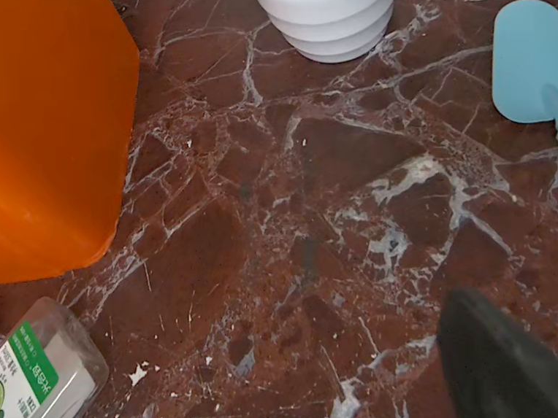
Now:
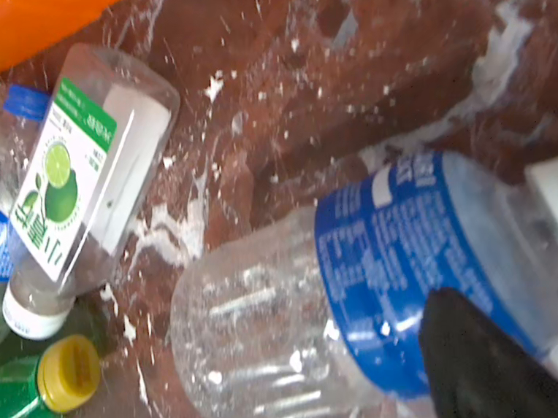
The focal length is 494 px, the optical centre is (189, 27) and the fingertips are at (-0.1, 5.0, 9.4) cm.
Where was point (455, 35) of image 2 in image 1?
[314, 394]
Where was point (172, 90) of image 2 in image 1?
[103, 364]
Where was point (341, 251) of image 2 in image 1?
out of view
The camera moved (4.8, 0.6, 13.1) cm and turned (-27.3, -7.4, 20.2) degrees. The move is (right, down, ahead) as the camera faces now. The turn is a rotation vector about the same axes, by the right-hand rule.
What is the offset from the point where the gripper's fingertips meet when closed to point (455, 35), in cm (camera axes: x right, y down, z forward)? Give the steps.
Match in image 1: (314, 394)
Lens distortion: small, but non-square pixels can throw off triangulation
Estimated depth ≈ 19.8 cm
Right of the camera = (x - centre x) * depth / focal length = (455 - 189) * 19.8 / 494 = 10.7 cm
Down from the camera = (y - centre y) * depth / focal length = (35 - 27) * 19.8 / 494 = 0.3 cm
Offset = (right, down, depth) - fingertips = (10.7, 0.3, 19.8) - (-0.1, 5.0, 9.4) = (10.8, -4.7, 10.4) cm
Between the fingers? no
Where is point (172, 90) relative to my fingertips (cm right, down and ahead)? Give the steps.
Match in image 1: (103, 364)
Lens distortion: small, but non-square pixels can throw off triangulation
Estimated depth ≈ 28.4 cm
Right of the camera ≈ -1.0 cm
Down from the camera ≈ 3.4 cm
Offset = (right, down, depth) - fingertips = (-1.0, 3.4, 28.4) - (-0.1, 5.0, 9.4) = (-0.9, -1.6, 19.0) cm
Between the fingers? no
